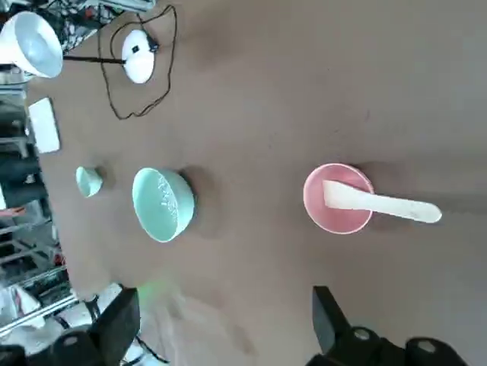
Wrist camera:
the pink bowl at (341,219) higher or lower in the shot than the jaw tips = higher
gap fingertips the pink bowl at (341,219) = 0.400 m
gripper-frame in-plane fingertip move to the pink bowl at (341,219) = 0.176 m to the right, 0.049 m down
